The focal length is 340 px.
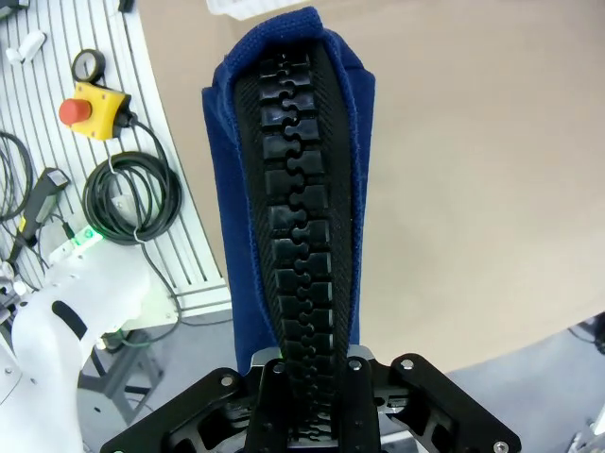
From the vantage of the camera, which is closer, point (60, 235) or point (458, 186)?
point (458, 186)

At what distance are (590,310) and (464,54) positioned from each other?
443 mm

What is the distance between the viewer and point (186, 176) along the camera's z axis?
356mm

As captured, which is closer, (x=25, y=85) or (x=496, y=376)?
(x=25, y=85)

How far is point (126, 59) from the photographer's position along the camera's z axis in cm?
42.8

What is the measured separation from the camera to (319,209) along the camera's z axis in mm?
72

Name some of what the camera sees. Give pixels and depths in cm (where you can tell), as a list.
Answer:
- pouch [236, 198]
- yellow stop button [89, 112]: 39.8 cm

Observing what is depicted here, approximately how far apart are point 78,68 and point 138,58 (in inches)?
4.22

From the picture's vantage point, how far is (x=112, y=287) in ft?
1.502

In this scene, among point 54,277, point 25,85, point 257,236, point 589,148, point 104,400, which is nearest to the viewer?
point 257,236

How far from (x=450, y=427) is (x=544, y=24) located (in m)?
0.430

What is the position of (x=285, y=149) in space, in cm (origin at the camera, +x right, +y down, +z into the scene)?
(-0.3, -1.7, 6.9)

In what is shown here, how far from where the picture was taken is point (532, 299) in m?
0.396

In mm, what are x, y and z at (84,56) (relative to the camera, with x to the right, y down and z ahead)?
(-342, -277, 409)

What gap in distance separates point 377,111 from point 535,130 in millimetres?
193

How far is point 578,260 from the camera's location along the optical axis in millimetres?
373

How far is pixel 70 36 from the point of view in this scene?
411 millimetres

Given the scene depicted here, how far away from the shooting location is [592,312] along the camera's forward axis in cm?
40.4
